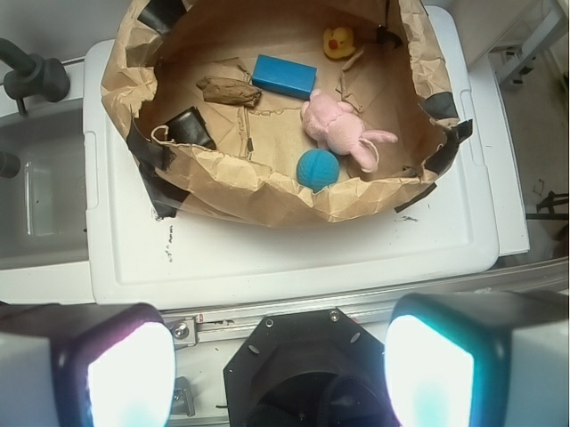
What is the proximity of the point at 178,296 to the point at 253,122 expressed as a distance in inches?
7.55

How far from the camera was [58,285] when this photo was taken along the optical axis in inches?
11.47

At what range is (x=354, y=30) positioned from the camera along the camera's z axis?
0.291 m

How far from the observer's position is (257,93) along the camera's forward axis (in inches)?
11.56

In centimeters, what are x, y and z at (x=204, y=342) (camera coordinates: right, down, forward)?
(-6.4, 12.1, 28.2)

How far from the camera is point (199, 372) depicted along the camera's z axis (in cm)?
27.9

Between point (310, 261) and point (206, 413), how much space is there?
18.0 cm

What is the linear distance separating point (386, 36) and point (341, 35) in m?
0.047

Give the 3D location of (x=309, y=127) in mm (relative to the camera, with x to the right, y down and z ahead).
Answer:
(37, -86, 278)

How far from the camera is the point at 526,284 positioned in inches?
11.19

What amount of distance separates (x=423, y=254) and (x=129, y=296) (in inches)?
11.64

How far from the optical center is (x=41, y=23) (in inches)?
10.96

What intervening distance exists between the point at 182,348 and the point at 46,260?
17.1 centimetres

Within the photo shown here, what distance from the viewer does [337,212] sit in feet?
0.660

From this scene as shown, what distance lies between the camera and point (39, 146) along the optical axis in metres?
0.307

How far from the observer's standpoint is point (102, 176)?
29.9 cm

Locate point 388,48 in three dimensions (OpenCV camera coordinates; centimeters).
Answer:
(12.2, -17.5, 29.2)

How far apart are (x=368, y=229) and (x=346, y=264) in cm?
4.2
